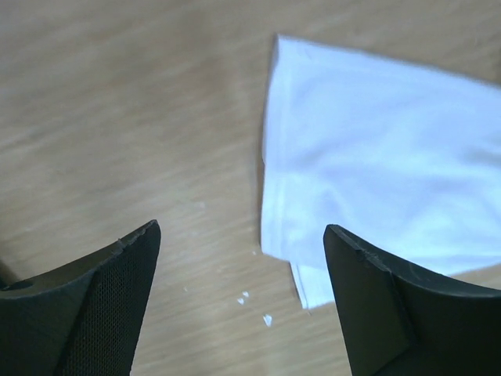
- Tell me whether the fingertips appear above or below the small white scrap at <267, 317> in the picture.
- above
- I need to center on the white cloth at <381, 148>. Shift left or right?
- right
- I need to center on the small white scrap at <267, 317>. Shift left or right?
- right
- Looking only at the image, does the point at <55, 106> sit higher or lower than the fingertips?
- higher
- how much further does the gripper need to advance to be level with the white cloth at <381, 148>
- 12.1 cm
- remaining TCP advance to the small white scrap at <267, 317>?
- 2.6 cm
